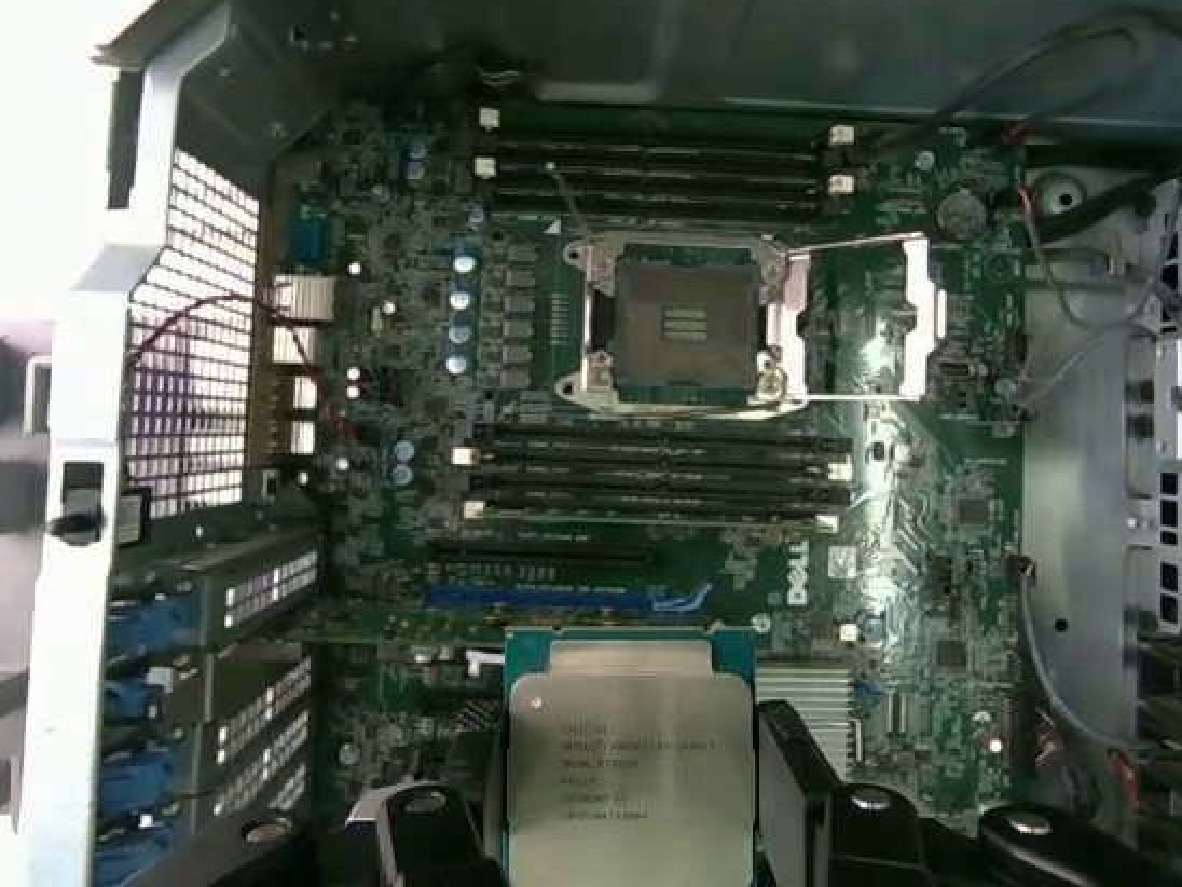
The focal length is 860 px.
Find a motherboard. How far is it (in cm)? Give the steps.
Pixel: (669, 367)
Edges: (274, 459), (1021, 464)
Apparent span = √((1021 − 274)² + (464 − 459)²) = 747 px
Physical span ≈ 30.5 cm
Distance from the camera = focal length × physical span ÷ apparent span = 860 × 30.5 ÷ 747 = 35.1 cm
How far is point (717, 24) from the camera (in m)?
0.287
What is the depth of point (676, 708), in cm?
14.2
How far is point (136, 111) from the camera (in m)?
0.222
